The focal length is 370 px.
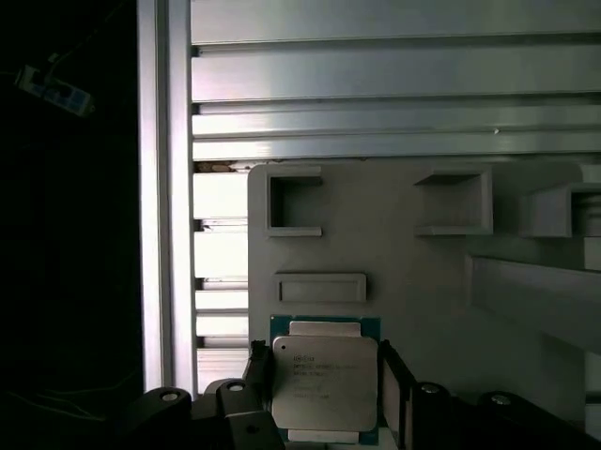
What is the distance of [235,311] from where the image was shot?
253mm

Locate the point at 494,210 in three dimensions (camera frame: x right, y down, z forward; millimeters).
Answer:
(127, -14, 239)

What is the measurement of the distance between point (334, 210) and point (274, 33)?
12.8cm

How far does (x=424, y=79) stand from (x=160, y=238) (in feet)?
0.68

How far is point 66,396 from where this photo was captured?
1105 millimetres

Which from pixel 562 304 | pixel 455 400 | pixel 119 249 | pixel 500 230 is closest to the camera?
pixel 455 400

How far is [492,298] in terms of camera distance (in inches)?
8.30

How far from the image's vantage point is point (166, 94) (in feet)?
0.84

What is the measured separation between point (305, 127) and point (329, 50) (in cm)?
5.5

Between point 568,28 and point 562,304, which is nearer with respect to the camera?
point 562,304

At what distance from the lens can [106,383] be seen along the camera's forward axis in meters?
1.10

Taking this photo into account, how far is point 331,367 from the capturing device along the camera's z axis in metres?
0.15

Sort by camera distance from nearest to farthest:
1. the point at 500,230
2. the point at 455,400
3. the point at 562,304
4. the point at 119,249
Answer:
the point at 455,400
the point at 562,304
the point at 500,230
the point at 119,249

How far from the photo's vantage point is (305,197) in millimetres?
244

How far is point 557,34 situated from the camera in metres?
0.24

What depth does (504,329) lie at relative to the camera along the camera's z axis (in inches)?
9.41

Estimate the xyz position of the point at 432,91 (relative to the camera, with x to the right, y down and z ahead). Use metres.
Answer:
(0.089, -0.094, 0.246)

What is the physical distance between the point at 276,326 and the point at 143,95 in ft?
0.63

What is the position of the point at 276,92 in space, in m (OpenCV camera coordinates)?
(-0.015, -0.095, 0.251)

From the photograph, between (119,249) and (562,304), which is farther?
(119,249)

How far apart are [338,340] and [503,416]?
0.07m

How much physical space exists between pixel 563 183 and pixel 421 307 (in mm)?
123

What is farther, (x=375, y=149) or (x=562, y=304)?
(x=375, y=149)
